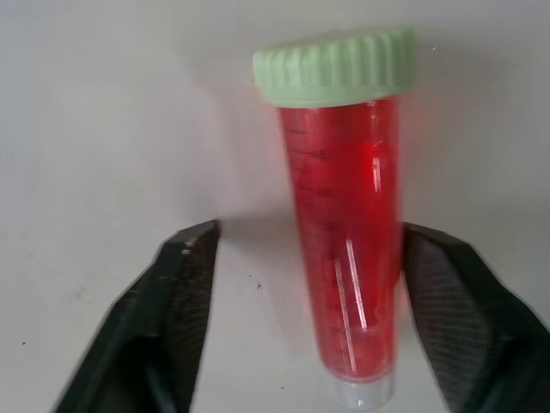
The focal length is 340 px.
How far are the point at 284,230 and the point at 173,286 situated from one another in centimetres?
4.4

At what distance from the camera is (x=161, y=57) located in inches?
3.05

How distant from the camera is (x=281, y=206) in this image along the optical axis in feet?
0.326

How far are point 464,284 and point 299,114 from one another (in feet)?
0.156

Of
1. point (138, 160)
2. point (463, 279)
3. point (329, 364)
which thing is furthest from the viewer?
point (329, 364)

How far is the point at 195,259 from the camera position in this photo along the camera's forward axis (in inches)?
3.26

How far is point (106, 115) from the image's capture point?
0.082 m

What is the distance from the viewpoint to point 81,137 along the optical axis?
8.4cm

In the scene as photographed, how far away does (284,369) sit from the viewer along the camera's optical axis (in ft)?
0.399

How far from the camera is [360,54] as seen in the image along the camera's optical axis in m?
0.064

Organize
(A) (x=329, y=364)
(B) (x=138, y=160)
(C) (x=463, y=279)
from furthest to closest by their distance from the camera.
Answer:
(A) (x=329, y=364) > (B) (x=138, y=160) > (C) (x=463, y=279)

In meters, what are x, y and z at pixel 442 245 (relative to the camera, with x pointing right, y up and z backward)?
(0.038, -0.009, -0.077)

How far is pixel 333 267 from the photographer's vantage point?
0.286 ft

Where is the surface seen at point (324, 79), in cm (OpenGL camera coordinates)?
(1.0, 2.5, -6.6)

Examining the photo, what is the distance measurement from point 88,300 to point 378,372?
0.094m

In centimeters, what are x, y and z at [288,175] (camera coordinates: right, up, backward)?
(0.4, 0.9, -9.6)

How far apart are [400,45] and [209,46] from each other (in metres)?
0.042

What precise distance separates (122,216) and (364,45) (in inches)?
2.92

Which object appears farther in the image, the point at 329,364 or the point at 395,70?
the point at 329,364

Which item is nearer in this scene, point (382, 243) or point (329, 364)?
point (382, 243)

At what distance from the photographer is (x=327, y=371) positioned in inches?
4.42

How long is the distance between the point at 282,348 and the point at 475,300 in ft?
0.244

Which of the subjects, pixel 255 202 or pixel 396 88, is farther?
pixel 255 202
